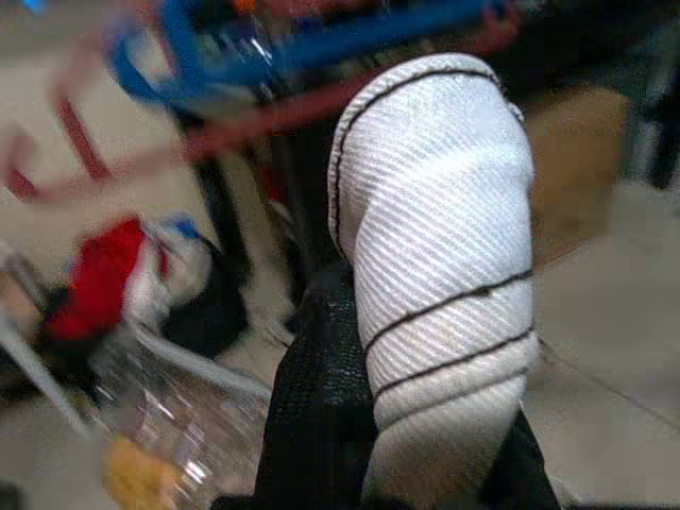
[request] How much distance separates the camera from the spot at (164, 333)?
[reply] 42.0 inches
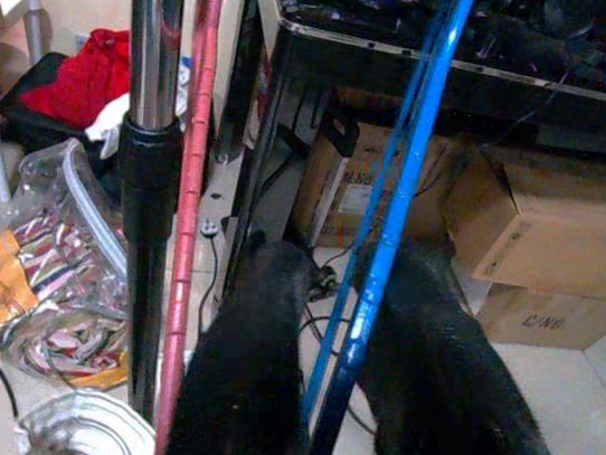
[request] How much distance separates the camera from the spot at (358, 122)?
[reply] 39.5 inches
